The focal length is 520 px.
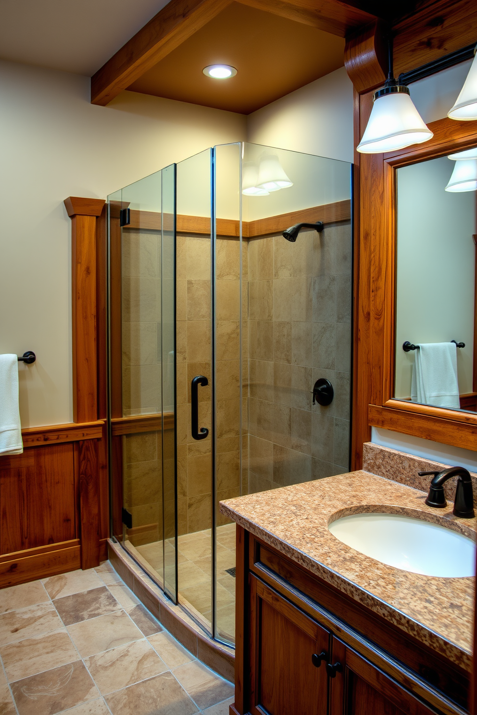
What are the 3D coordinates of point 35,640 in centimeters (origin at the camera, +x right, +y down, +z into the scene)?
(-86, 121, 220)

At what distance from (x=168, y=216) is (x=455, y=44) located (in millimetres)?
1191

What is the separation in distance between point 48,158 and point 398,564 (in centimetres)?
246

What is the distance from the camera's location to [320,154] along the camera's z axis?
8.45 ft

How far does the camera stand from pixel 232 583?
200cm

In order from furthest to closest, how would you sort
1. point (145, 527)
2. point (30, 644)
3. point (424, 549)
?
point (145, 527)
point (30, 644)
point (424, 549)

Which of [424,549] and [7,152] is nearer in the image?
[424,549]

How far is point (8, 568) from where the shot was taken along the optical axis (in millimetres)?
2615

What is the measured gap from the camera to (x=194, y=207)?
78.4 inches

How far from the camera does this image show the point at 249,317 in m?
1.95

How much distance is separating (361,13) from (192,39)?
85 centimetres

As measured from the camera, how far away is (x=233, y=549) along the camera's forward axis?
200cm

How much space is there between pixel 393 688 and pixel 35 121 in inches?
109

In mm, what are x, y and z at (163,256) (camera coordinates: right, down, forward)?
(-322, -436, 2227)

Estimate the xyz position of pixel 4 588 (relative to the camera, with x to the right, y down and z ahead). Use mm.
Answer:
(-1182, 1168, 2605)

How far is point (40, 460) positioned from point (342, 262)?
1828mm

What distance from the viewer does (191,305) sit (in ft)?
6.67

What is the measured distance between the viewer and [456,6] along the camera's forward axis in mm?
1568

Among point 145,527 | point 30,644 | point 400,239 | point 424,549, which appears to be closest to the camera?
point 424,549

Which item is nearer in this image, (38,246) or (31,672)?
(31,672)

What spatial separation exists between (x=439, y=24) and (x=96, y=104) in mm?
1813

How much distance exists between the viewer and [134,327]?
8.45 feet
